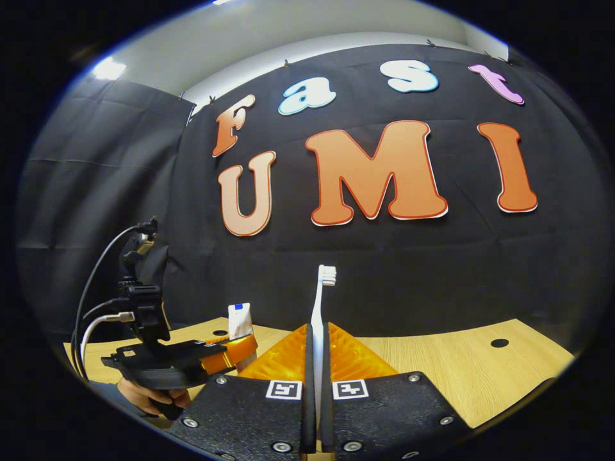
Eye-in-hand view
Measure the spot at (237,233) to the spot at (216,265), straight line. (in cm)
Roughly 19.2 centimetres.
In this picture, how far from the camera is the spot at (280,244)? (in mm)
Roughly 614 millimetres.
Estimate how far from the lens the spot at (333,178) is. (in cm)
Roughly 52.0 centimetres.
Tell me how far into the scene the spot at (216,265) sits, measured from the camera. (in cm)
Roughly 75.2 centimetres.
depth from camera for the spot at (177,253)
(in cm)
Roughly 78.1 centimetres.
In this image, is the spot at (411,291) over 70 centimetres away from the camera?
Nope.
